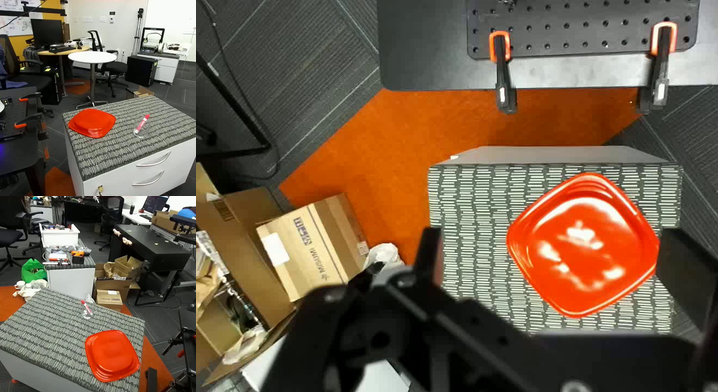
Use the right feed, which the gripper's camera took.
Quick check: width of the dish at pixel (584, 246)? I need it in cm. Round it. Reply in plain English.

Best guess: 26 cm.

